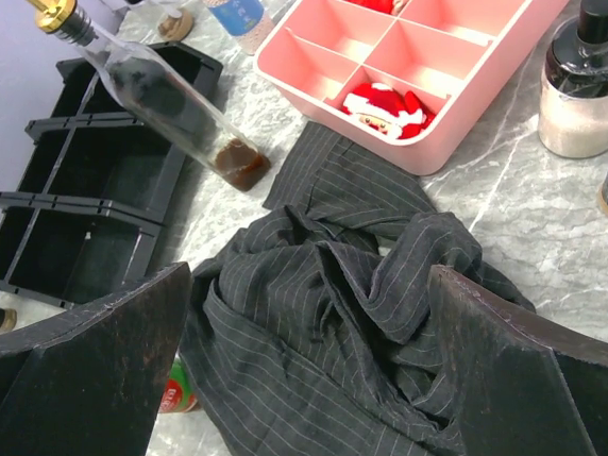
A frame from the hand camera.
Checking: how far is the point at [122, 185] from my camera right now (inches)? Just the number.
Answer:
24.6
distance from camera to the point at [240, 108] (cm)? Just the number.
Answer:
57.2
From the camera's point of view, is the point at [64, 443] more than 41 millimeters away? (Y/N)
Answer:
Y
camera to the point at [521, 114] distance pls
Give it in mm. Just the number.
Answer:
390
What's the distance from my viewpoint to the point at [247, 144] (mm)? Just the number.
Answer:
474
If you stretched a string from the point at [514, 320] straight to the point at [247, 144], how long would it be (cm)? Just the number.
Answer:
41.6
